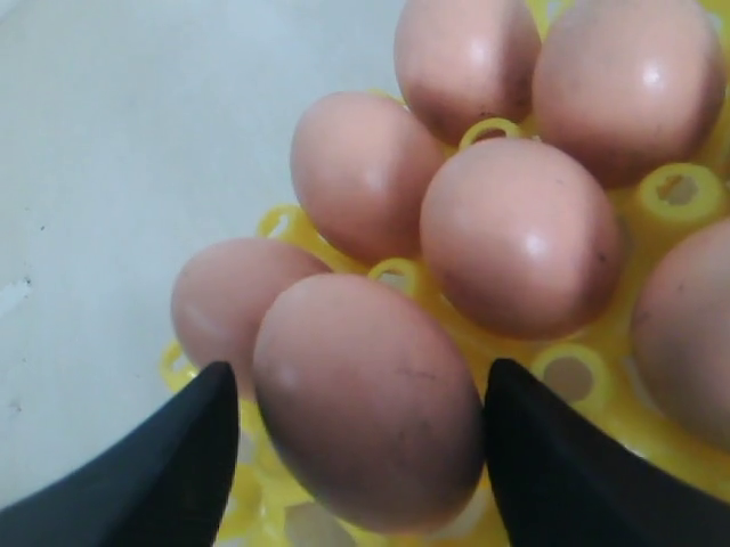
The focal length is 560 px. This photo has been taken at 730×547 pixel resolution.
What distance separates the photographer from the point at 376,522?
101 mm

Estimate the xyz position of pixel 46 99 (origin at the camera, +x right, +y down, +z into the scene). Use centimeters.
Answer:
(-23.4, -11.1, 41.9)

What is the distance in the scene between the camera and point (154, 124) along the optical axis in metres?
0.334

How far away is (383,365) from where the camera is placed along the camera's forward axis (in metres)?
0.096

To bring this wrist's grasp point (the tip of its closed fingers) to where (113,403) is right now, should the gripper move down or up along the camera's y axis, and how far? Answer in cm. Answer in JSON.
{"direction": "down", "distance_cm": 3.2}

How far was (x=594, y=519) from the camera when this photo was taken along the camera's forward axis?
0.228 feet

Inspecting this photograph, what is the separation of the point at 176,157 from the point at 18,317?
0.378ft

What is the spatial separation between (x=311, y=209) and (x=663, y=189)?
0.283 feet

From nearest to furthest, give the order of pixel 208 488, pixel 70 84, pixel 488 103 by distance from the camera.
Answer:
pixel 208 488
pixel 488 103
pixel 70 84

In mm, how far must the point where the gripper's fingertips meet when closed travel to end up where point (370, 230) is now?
48

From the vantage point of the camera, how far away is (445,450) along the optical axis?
0.097 meters

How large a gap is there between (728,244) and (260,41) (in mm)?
292

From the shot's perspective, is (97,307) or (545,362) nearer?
(545,362)

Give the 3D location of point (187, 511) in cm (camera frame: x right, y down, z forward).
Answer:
(-2.8, 4.2, 9.1)

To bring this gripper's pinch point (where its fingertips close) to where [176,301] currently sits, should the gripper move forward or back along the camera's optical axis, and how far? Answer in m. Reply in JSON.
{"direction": "forward", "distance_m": 0.024}

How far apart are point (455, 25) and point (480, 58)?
0.036 feet

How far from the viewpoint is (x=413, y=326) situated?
4.06 inches

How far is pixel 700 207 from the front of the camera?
0.117 m

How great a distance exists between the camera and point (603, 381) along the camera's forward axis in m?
0.111

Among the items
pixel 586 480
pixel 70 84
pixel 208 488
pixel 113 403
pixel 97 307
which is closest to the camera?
pixel 586 480

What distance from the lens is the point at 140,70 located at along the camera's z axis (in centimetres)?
37.7

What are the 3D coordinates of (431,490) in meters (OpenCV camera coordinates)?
(0.012, 0.041, 0.097)

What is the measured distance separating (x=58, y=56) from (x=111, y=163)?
0.601 ft

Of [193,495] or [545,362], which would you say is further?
[545,362]

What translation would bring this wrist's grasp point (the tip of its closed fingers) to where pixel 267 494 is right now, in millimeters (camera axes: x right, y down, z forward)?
(-23, 30, 22)

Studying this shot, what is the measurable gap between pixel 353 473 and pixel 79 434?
0.604ft

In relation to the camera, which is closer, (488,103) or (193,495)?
(193,495)
